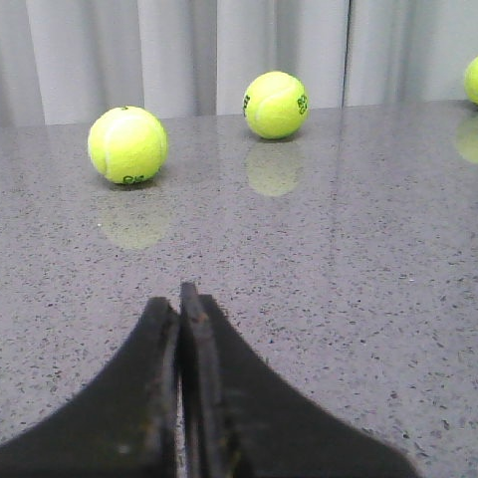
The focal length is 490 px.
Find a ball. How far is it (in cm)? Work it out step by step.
Position in the image: (127, 143)
Edges: (88, 144), (166, 144)
Apparent span = 166 - 88 = 78 px
True span ~ 7.0 cm
Distance from the camera = focal length * true span / apparent span = 490 * 7.0 / 78 = 44.0 cm
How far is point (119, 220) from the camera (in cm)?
38.2
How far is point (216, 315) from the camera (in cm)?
10.6
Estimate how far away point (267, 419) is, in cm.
6.8
